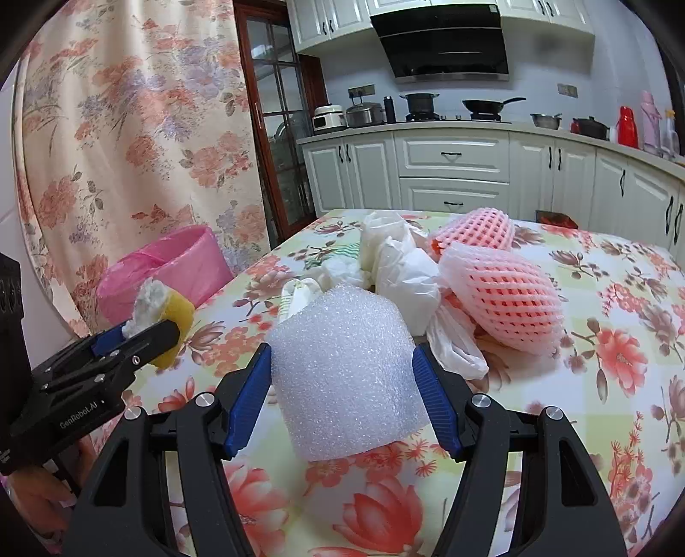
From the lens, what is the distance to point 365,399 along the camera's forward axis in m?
0.105

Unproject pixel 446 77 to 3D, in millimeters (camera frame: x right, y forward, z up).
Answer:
(784, 1454, 1576)

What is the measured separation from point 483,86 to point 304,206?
73.33 inches

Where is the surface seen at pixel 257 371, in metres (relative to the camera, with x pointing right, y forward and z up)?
(-0.035, 0.099, -0.036)

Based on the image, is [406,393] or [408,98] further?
[408,98]

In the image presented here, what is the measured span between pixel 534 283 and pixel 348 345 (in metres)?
0.148

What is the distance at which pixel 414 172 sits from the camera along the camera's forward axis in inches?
62.04

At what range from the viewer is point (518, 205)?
1.316 metres

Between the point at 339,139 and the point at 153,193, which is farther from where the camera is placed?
the point at 339,139

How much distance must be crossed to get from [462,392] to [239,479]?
0.161 m

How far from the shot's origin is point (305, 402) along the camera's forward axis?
4.26 inches

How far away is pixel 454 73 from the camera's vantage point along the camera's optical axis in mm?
1395

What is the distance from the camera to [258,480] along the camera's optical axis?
0.136 meters

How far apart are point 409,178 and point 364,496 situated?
1756 mm

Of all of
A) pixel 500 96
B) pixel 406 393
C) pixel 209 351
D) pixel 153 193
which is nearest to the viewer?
pixel 406 393

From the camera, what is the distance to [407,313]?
0.206 metres

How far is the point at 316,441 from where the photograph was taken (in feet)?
0.331
